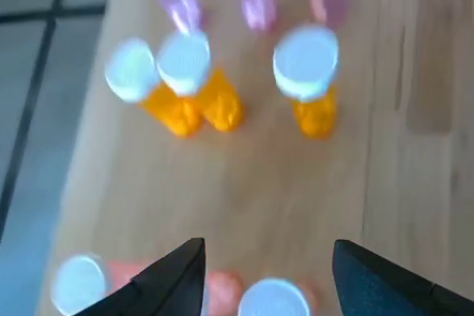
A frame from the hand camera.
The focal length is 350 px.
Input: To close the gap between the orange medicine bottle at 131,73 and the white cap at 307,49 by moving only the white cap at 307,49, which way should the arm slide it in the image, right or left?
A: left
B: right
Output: A
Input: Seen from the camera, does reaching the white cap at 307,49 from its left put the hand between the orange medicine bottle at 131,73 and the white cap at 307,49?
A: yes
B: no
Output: A
